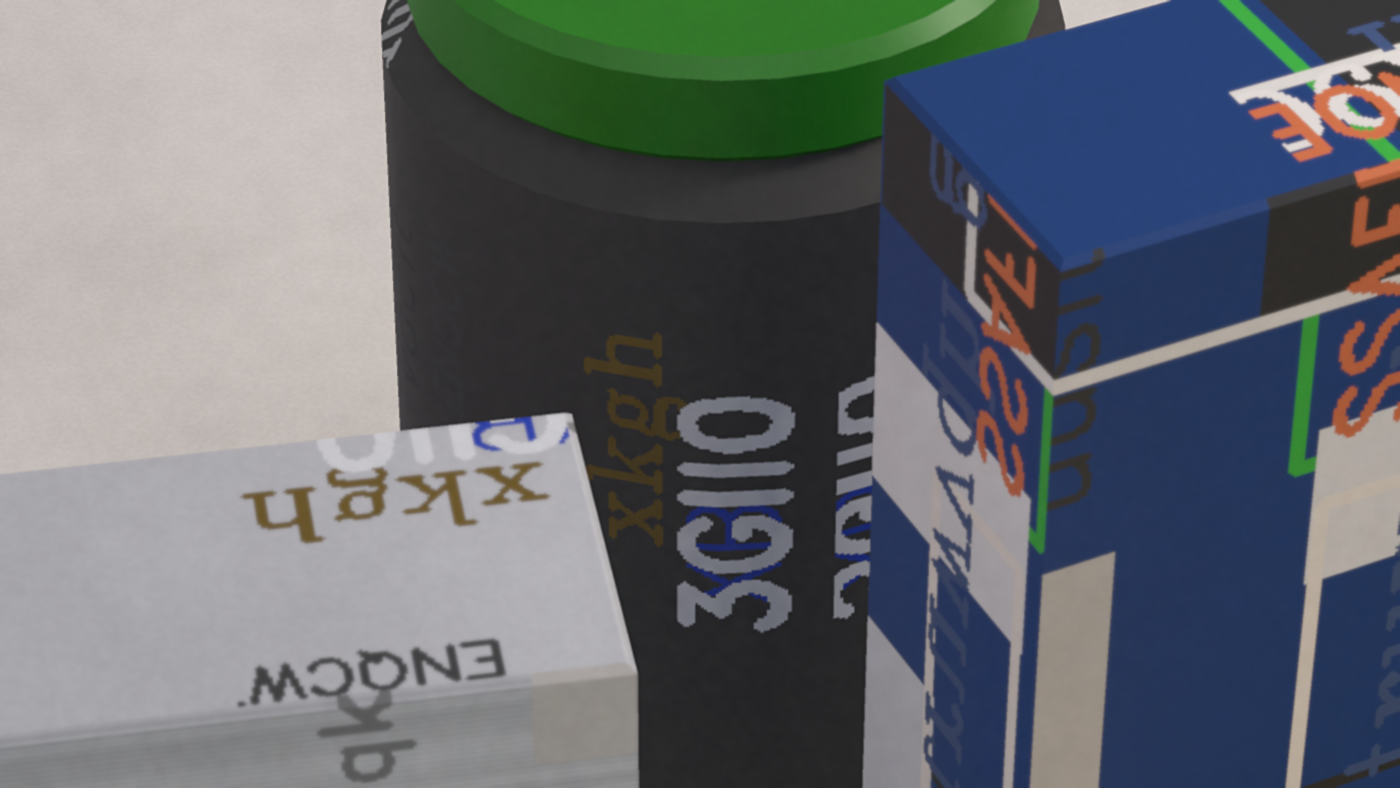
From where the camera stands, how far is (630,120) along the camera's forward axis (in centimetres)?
56.2

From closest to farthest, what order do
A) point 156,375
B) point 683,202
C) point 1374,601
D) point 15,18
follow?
1. point 1374,601
2. point 683,202
3. point 156,375
4. point 15,18

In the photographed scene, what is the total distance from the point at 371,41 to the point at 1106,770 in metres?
0.342

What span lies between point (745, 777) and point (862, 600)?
1.22 inches

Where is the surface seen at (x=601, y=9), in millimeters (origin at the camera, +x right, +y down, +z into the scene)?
(-12, -46, 565)

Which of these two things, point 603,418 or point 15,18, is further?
point 15,18

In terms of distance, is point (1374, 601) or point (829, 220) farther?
point (829, 220)

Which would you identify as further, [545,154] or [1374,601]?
[545,154]

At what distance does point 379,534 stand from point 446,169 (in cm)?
15.9

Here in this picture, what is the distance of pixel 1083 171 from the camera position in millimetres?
467

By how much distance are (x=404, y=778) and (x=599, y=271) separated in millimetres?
165

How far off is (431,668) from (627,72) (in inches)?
6.27

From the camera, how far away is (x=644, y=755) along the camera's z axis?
2.030 ft

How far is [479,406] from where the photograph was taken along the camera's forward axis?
1.963 ft

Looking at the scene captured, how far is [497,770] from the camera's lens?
1.367 feet

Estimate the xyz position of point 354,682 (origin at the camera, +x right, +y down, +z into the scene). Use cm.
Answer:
(-3.0, 2.5, 41.1)

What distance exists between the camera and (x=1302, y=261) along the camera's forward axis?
18.50 inches

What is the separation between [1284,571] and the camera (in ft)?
1.625

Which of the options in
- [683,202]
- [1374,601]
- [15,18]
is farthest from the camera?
[15,18]

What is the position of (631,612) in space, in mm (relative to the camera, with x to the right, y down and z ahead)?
(-9, 28, 604)

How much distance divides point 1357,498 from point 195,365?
0.287 meters

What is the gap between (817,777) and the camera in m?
0.622

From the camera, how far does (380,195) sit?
0.776 metres
